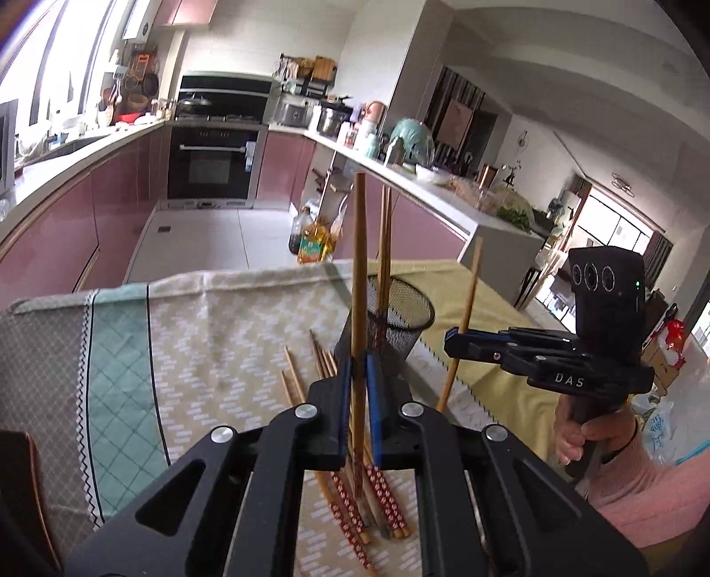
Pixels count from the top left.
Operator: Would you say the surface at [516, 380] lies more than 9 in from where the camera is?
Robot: yes
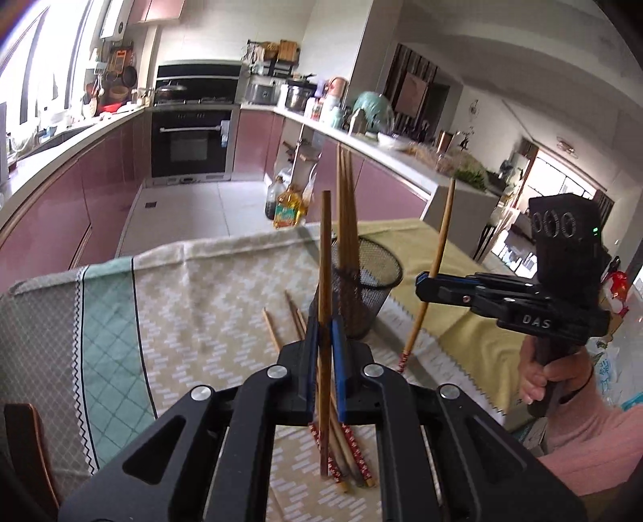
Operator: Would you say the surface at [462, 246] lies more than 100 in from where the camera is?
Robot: no
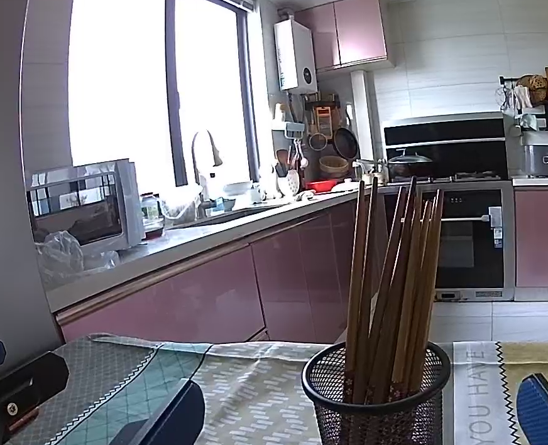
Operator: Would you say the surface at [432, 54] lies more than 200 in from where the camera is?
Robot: no
